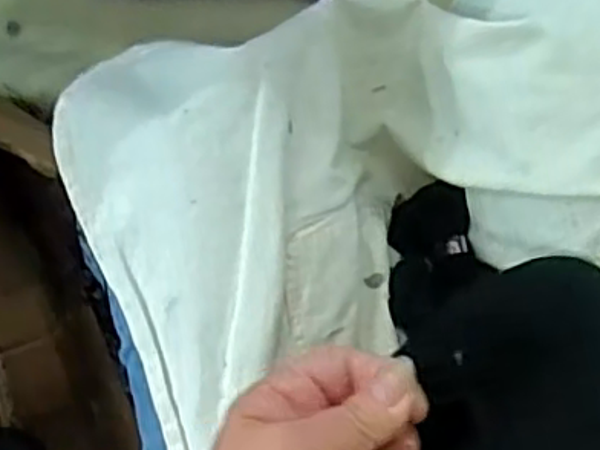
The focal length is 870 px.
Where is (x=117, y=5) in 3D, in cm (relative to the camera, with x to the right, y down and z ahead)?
(-16.2, -19.4, 80.1)

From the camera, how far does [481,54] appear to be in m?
0.388

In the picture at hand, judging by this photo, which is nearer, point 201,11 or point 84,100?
point 84,100

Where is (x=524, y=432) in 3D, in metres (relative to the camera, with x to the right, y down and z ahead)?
(0.090, 0.083, 0.341)

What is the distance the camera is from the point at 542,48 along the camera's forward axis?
1.206 feet

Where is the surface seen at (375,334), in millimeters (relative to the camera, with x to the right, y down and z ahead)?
(34, 50, 392)

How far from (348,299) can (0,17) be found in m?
0.568

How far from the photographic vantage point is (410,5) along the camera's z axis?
456 millimetres

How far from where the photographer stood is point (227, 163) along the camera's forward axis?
0.373 m

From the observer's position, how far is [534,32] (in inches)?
14.50

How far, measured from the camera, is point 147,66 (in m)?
0.395

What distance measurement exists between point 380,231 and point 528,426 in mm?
122

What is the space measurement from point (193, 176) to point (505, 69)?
0.468ft

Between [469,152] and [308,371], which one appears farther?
[469,152]

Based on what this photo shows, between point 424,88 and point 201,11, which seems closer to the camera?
point 424,88

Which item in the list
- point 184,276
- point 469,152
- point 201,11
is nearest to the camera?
point 184,276

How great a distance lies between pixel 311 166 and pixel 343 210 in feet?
0.082

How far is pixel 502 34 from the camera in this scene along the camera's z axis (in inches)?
14.87

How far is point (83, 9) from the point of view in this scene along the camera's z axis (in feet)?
2.642

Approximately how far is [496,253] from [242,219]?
12.6cm

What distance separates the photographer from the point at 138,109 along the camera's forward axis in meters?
0.381

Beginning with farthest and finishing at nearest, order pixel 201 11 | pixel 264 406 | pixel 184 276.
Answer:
pixel 201 11 > pixel 184 276 > pixel 264 406

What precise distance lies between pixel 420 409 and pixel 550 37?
165mm
